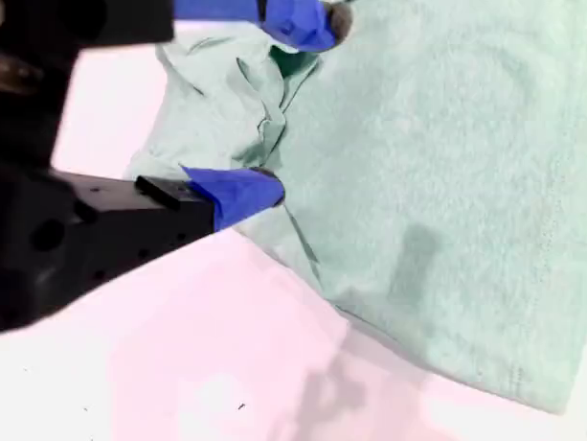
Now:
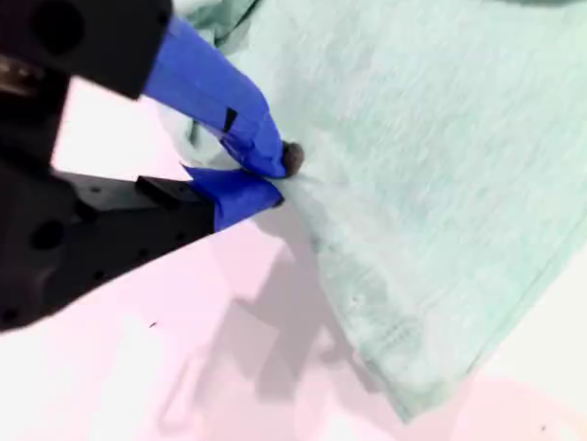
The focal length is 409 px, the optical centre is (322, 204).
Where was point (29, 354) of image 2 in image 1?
[116, 413]
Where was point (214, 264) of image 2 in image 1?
[273, 302]
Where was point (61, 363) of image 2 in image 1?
[150, 415]
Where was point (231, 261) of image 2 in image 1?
[287, 297]
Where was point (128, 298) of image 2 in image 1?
[200, 346]
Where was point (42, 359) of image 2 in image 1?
[130, 415]
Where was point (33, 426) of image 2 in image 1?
out of view
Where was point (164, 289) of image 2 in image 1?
[232, 332]
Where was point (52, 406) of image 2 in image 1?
out of view
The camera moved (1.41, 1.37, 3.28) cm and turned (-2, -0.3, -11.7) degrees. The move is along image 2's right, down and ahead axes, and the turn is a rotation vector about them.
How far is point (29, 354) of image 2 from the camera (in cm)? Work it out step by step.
Match in image 1: (116, 413)
Lens distortion: too large to triangulate
Depth by eye ≈ 26.2 cm
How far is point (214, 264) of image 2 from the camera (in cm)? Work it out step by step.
Match in image 1: (273, 302)
Lens distortion: too large to triangulate
Depth by eye ≈ 19.0 cm
